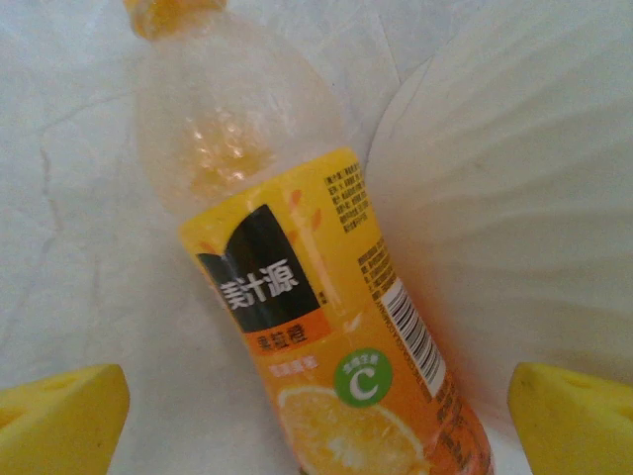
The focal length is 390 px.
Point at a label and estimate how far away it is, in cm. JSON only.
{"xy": [293, 254], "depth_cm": 9.6}
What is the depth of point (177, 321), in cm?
14.3
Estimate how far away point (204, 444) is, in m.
0.142
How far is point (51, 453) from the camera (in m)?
0.069
